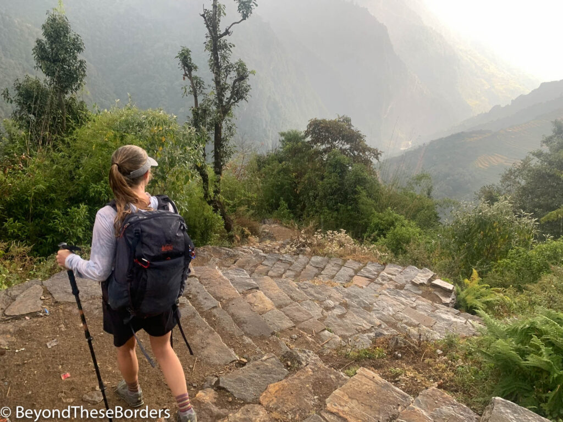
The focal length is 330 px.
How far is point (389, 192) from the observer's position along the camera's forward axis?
1246cm

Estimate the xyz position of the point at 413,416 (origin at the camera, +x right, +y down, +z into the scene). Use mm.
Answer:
(856, 1333, 2131)

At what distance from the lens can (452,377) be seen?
2.84 meters

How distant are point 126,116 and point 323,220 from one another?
26.1 feet

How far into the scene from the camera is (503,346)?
2.47 m

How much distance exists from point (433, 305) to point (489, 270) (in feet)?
9.22

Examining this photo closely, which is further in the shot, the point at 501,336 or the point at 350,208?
the point at 350,208

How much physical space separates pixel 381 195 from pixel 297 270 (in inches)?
256

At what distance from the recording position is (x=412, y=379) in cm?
284

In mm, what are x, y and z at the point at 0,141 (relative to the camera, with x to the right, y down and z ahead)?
(-5907, -1464, 6926)

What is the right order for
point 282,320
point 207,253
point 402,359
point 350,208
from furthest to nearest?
point 350,208, point 207,253, point 282,320, point 402,359

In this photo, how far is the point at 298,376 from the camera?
103 inches

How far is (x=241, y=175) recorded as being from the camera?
49.4ft

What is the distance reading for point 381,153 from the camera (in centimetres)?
1395

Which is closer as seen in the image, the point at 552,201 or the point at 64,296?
the point at 64,296

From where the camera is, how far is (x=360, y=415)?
217cm

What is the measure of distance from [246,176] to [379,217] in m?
6.55

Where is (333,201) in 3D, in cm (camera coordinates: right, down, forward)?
(194, -34, 1229)

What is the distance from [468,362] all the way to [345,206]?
921 cm

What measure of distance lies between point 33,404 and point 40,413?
11cm

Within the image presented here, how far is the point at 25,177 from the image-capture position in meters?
4.93

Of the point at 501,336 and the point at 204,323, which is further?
the point at 204,323

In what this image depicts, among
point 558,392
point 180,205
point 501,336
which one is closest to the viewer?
point 558,392
